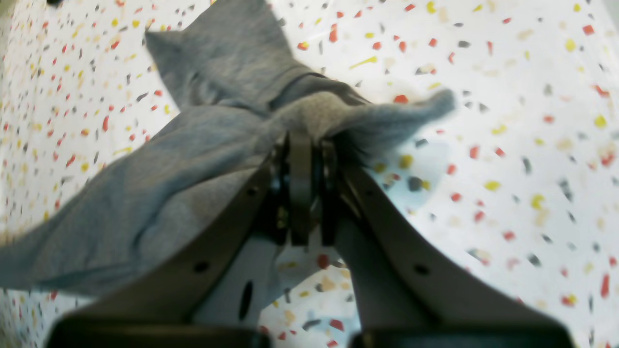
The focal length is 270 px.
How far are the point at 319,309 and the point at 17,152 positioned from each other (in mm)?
479

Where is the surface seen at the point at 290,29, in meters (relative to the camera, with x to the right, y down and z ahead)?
(-0.020, -0.154, 0.282)

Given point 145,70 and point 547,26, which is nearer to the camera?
point 547,26

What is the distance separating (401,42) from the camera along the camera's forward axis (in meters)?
0.252

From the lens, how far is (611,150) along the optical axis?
20.4 cm

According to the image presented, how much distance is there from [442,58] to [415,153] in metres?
0.092

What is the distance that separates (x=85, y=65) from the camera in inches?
13.95

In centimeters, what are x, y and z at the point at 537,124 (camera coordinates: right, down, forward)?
(19.0, -4.2, 21.8)

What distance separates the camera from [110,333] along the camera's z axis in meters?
0.039

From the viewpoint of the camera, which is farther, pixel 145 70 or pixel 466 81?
pixel 145 70

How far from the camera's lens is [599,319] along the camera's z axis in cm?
19.6

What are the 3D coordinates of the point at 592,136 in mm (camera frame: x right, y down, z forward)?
(226, -31, 208)

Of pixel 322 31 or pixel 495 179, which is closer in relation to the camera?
pixel 495 179

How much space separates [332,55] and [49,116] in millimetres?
401

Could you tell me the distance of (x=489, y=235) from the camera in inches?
8.69

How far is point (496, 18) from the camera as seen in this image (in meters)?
0.233

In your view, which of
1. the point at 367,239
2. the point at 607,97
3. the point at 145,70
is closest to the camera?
the point at 367,239

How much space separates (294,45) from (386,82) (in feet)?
0.345

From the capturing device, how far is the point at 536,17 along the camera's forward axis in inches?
8.85

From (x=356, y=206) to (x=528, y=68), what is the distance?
0.246 meters

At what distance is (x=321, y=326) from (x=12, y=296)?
0.428 meters

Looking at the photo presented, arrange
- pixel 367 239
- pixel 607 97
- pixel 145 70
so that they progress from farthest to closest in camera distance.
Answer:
pixel 145 70, pixel 607 97, pixel 367 239

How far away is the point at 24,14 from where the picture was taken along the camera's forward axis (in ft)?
1.325
